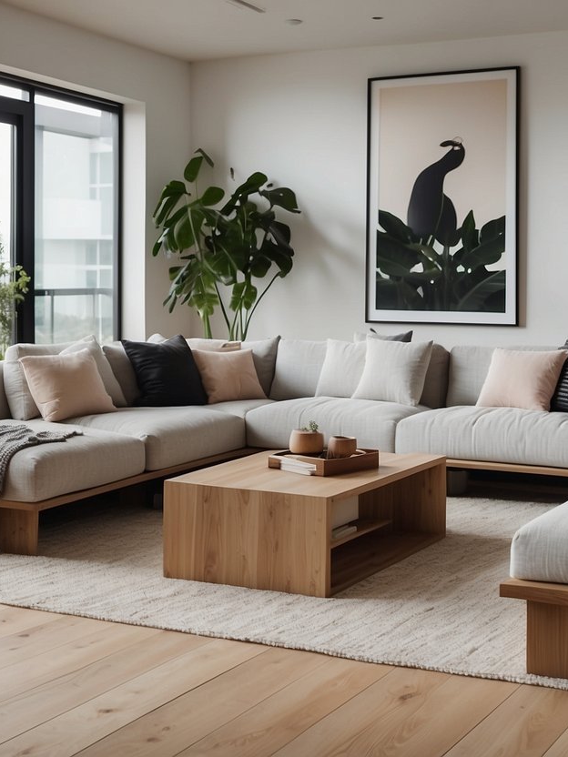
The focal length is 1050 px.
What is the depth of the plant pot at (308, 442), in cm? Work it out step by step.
Endpoints: (288, 442), (324, 442)
Actual size ≈ 14.0 cm
Size in the image = 324 - 288 = 36 px
Distance = focal length × actual size / size in the image = 1050 × 14.0 / 36 = 408.3 cm
